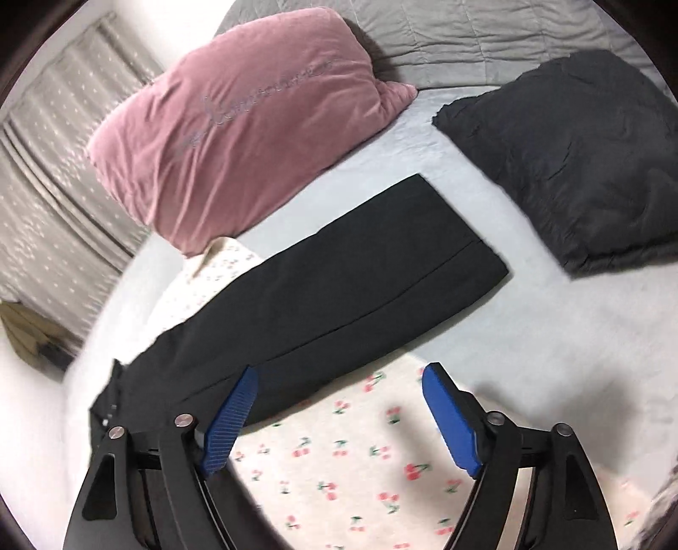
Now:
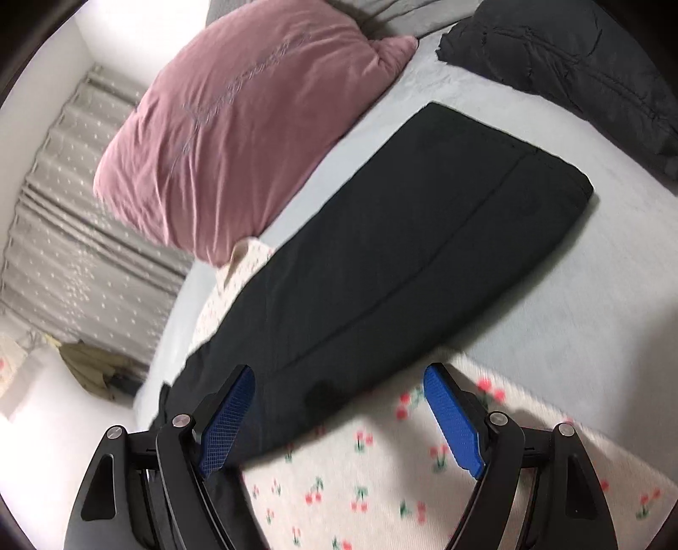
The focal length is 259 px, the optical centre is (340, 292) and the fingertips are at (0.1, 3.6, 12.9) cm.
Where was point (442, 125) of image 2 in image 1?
[421, 201]
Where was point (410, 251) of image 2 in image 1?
[385, 283]
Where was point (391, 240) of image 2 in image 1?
[372, 273]
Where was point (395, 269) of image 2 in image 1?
[374, 292]
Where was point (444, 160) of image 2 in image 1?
[417, 224]
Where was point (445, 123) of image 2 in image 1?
[424, 199]
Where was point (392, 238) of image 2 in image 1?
[373, 271]
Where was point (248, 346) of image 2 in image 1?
[236, 336]
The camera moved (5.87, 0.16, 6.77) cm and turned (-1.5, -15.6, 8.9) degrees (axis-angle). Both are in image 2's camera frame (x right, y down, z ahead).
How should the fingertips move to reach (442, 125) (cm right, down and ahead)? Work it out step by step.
In image 1: (421, 201)
Lens distortion: too large to triangulate
Estimated depth ~ 16.0 cm
Right of the camera ~ 8.0 cm
Down from the camera ~ -13.1 cm
Offset = (right, down, depth) - fingertips = (8.0, -13.1, 16.0) - (0.1, 3.6, 12.9) = (7.9, -16.7, 3.1) cm
Is that point where the fingertips would close? no
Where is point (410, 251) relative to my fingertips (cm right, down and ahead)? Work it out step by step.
In image 1: (385, 283)
Lens distortion: small
Without the rotation = (385, 283) rotated by (1.5, 15.6, -8.9) degrees = (460, 262)
Parallax in x = 460 - 410 = 50 px
Pixels from centre = 460 - 340 = 120 px
Depth = (focal length * move right - pixels from centre * move ahead) / parallax = (259 * 5.87 - 120 * 6.77) / 50 = (1520.33 - 812.4) / 50 = 707.93 / 50 = 14.2 cm
Right of the camera ~ 4.0 cm
Down from the camera ~ -2.3 cm
Offset = (right, down, depth) - fingertips = (4.0, -2.3, 14.2) - (0.1, 3.6, 12.9) = (3.9, -5.9, 1.3) cm
Is that point where the fingertips would close? no
